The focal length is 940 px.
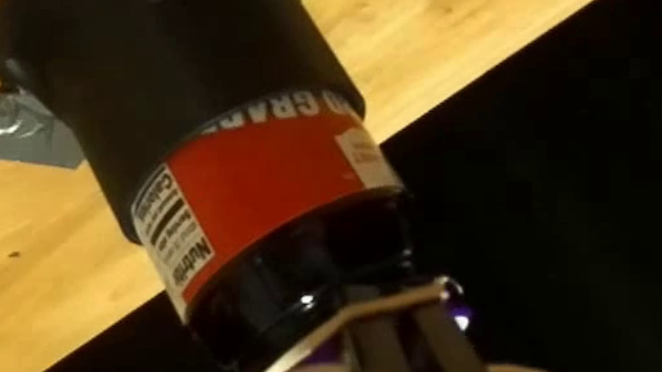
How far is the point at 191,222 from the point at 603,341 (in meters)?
0.633

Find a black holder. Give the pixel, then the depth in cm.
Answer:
(166, 19), 25.8 cm

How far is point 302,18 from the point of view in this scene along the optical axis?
285 millimetres

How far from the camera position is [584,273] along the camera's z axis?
0.832 m

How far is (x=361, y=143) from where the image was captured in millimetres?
260

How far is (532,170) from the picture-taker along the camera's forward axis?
0.877 meters

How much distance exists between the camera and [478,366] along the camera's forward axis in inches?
5.53

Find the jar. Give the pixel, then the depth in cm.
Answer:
(268, 188), 24.1 cm

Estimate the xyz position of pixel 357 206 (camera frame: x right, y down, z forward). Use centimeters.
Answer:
(0.6, 0.5, 24.5)

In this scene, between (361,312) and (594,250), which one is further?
(594,250)

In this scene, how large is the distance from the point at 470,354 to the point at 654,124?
0.759 meters

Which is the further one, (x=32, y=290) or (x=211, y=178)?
(x=32, y=290)

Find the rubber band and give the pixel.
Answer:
(383, 306)

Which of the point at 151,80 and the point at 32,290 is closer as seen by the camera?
the point at 151,80

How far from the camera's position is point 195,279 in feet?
0.799

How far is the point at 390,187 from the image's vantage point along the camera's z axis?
0.838 ft

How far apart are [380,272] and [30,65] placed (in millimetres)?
122

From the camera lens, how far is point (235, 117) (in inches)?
9.80

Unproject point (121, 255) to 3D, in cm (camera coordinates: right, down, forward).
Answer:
(-11.0, 3.7, 48.7)

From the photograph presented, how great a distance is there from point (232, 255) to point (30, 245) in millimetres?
208
